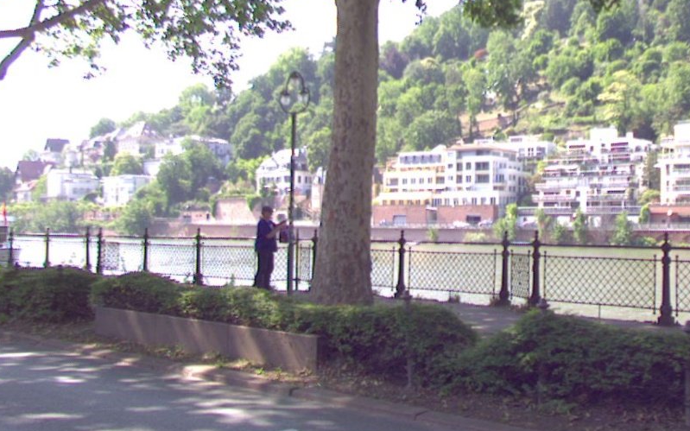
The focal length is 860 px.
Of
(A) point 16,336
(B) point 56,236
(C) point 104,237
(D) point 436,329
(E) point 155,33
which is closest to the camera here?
(D) point 436,329

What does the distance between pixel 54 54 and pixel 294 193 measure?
17.1 metres

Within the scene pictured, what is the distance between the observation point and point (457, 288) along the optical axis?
614 inches

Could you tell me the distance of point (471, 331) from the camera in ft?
25.3

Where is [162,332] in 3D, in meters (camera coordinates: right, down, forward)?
(-2.12, 1.35, 10.55)

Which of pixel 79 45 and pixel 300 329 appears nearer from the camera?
pixel 300 329

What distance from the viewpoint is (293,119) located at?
1463 centimetres

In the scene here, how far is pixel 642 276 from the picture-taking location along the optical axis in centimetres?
1210

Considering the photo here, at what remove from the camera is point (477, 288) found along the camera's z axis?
49.9 ft

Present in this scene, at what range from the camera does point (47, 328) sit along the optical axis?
12.6 meters

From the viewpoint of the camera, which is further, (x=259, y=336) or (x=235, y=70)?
(x=235, y=70)

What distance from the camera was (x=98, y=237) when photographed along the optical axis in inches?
936

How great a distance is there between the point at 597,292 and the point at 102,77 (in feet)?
69.4

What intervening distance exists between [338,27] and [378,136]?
1.53m

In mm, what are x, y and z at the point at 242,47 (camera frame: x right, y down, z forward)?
(-3128, -5081, 27224)

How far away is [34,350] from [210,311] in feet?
9.19

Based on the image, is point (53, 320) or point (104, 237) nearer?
point (53, 320)

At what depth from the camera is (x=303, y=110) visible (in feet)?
47.9

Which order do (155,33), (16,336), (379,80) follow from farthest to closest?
1. (155,33)
2. (16,336)
3. (379,80)

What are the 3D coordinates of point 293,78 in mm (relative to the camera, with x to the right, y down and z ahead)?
(-840, -2247, 14628)

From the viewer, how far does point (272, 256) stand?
17539 millimetres

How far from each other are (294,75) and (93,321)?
498 centimetres

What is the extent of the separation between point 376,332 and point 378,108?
436 centimetres
